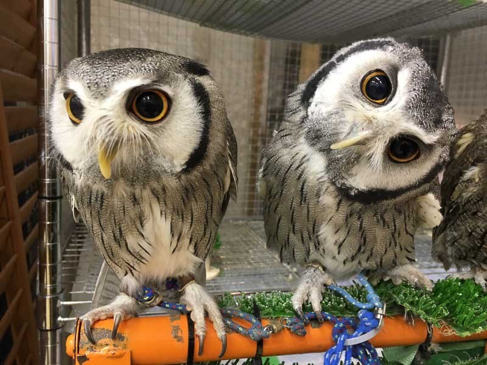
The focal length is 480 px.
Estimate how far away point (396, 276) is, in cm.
31.9
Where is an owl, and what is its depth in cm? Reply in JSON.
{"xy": [147, 172], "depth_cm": 24.3}
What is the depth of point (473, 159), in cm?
34.4
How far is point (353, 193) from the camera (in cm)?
27.4
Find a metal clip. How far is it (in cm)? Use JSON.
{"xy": [370, 333], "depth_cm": 26.5}
